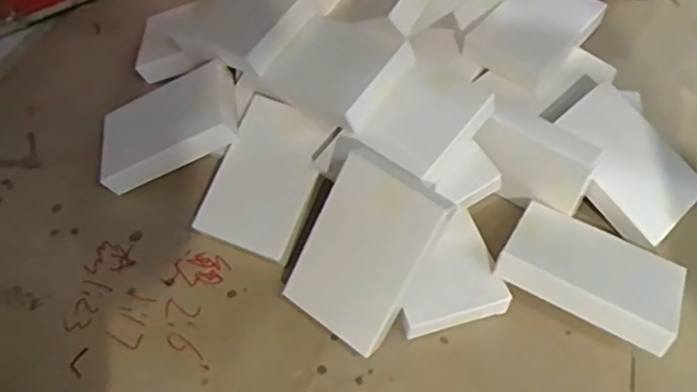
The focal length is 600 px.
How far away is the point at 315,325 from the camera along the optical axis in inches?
15.63

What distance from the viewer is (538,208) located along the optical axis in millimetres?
429

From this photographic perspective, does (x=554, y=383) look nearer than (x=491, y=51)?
Yes

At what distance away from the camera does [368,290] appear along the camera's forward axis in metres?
0.375

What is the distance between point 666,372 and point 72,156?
47.2 centimetres

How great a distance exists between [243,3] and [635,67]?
0.363 m

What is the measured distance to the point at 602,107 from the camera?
1.453ft

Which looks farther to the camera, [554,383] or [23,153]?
[23,153]

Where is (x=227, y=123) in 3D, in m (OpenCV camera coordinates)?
(-0.088, -0.052, 0.433)

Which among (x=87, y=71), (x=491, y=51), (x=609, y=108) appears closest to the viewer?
(x=609, y=108)

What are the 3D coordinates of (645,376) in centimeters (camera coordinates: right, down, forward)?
(18.7, 11.4, 37.5)

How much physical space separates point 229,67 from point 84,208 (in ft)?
0.514

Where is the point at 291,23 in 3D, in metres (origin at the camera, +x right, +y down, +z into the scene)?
(-0.043, -0.130, 0.448)

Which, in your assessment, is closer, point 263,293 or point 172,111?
point 263,293

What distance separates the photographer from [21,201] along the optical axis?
0.469 metres

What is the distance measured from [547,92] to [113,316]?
361 millimetres

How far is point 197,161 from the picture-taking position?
46.7cm

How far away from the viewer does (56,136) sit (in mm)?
514

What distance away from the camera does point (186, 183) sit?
1.537ft

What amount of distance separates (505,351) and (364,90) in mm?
195

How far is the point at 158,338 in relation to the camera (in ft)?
1.301

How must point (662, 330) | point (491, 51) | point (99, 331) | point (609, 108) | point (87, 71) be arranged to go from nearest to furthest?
point (662, 330)
point (99, 331)
point (609, 108)
point (491, 51)
point (87, 71)

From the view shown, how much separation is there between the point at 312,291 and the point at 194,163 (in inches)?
6.03
